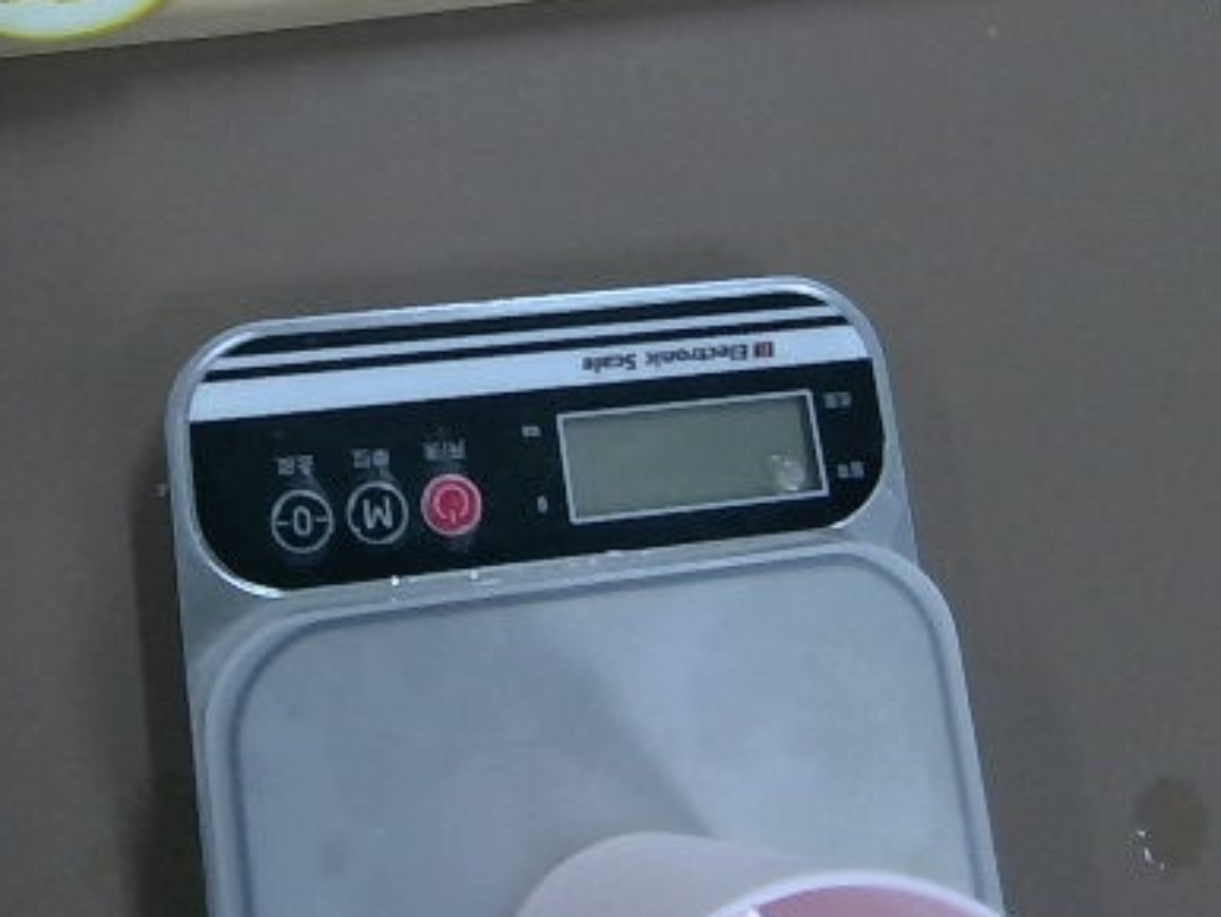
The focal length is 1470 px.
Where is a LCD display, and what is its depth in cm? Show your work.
Position in the image: (687, 460)
Endpoints: (563, 470), (818, 443)
Apparent span = √((818 − 563)² + (470 − 443)²) = 256 px
Real span ≈ 5.3 cm
Depth = focal length × real span / apparent span = 1470 × 5.3 / 256 = 30.4 cm
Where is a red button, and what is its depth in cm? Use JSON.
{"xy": [450, 510], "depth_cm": 28.0}
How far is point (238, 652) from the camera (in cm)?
25.5
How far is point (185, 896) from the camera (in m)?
0.279
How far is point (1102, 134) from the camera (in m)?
0.349
